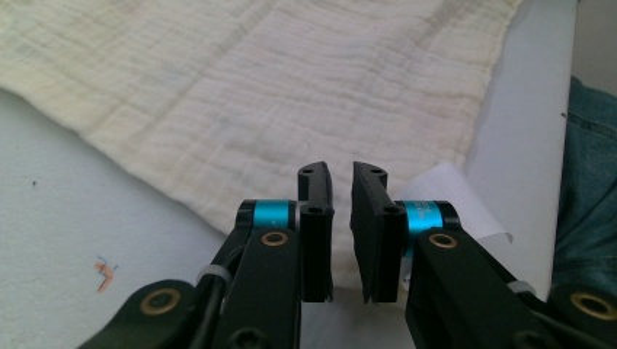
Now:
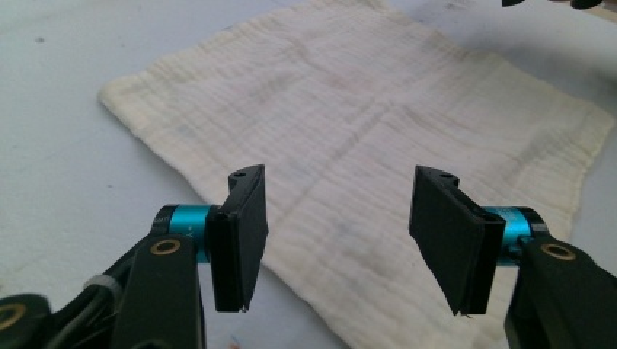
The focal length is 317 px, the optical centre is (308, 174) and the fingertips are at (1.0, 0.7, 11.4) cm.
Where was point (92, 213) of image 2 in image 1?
out of view
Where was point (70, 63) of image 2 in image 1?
out of view
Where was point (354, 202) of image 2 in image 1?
[240, 94]
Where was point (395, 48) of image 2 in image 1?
out of view
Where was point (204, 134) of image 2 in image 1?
[53, 52]
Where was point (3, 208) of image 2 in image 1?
out of view
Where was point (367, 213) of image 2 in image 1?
[256, 101]
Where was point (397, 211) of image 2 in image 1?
[292, 94]
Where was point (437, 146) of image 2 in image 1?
[339, 24]
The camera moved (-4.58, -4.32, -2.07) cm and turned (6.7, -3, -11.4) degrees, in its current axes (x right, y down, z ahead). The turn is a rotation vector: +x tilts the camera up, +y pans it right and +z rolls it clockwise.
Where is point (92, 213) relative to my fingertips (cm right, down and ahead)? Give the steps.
Match in image 1: out of view, so can't triangulate
Depth by eye ≈ 16.1 cm
Right of the camera = (x - centre x) · depth / focal length = (92 - 308) · 16.1 / 317 = -11.0 cm
Down from the camera = (y - centre y) · depth / focal length = (213 - 174) · 16.1 / 317 = 2.0 cm
From the fingertips = (right, down, depth) - fingertips = (-11.0, 2.0, 16.1) - (1.0, 0.7, 11.4) = (-12.0, 1.3, 4.7) cm
If I closed now, would that point be between the fingertips? no
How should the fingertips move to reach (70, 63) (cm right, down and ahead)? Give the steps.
Match in image 1: out of view, so can't triangulate
Depth by eye ≈ 22.7 cm
Right of the camera ≈ -17.3 cm
Down from the camera ≈ -8.1 cm
From the fingertips = (right, down, depth) - fingertips = (-17.3, -8.1, 22.7) - (1.0, 0.7, 11.4) = (-18.3, -8.8, 11.3) cm
If I closed now, would that point be between the fingertips? no
